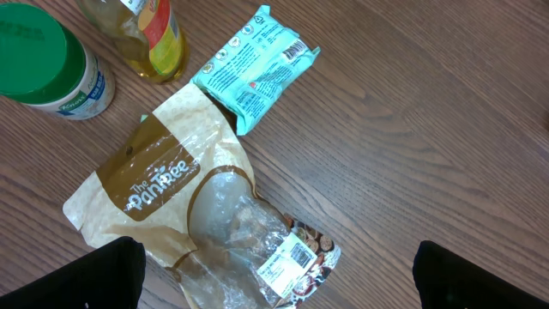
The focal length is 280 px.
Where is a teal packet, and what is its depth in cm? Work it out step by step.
Pixel: (263, 58)
Endpoints: (227, 42), (280, 93)
Span in pixels = √((280 - 227)² + (93 - 42)²) = 74 px
Physical span ≈ 7.2 cm
Distance = focal length · physical span / span in pixels = 280 · 7.2 / 74 = 27.2 cm
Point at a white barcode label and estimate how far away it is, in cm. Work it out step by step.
Pixel: (288, 263)
Endpoints: (269, 285), (306, 244)
Span in pixels = √((306 - 269)² + (285 - 244)²) = 55 px
Physical span ≈ 4.9 cm
Distance = focal length · physical span / span in pixels = 280 · 4.9 / 55 = 24.9 cm
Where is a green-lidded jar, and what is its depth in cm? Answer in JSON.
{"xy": [56, 77], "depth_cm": 19.4}
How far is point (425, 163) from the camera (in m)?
0.316
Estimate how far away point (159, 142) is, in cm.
23.1
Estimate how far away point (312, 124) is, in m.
0.302
